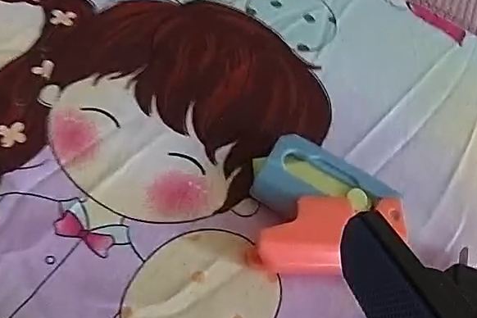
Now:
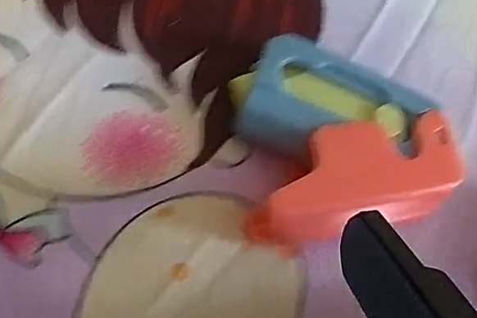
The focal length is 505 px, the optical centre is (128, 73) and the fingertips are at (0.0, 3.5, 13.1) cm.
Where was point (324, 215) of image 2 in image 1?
[297, 257]
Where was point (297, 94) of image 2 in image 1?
[294, 173]
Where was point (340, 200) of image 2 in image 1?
[308, 244]
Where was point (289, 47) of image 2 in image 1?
[295, 143]
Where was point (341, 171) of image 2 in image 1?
[312, 229]
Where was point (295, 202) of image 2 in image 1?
[278, 245]
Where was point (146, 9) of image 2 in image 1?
[203, 107]
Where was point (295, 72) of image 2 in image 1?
[295, 160]
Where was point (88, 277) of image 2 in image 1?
[137, 270]
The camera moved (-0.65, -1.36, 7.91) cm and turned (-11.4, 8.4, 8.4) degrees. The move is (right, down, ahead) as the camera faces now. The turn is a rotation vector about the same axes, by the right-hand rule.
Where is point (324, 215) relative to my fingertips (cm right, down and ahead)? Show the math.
In image 1: (297, 257)
Lens distortion: large, but it mostly cancels out here
With the camera's turn undone = (297, 257) rotated by (11.4, -8.4, -8.4) degrees = (228, 126)
Disparity in x = 228 - 324 = -96 px
Pixels from centre = 228 - 128 = 100 px
Depth = (focal length * move right - pixels from centre * move ahead) / disparity = (505 * (-0.65) - 100 * 7.91) / (-96) = (-328.25 - 791) / (-96) = -1119.25 / (-96) = 11.7 cm
Right of the camera ~ 5.0 cm
Down from the camera ~ 3.6 cm
Offset = (right, down, depth) - fingertips = (5.0, 3.6, 11.7) - (0.0, 3.5, 13.1) = (5.0, 0.1, -1.4) cm
Between the fingers? maybe
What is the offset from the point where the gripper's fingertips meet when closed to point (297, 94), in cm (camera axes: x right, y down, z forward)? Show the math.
In image 1: (294, 173)
Lens distortion: too large to triangulate
Estimated depth ~ 14.0 cm
Right of the camera ~ 4.9 cm
Down from the camera ~ 0.6 cm
Offset = (right, down, depth) - fingertips = (4.9, 0.6, 14.0) - (0.0, 3.5, 13.1) = (4.9, -2.9, 0.9) cm
Between the fingers? no
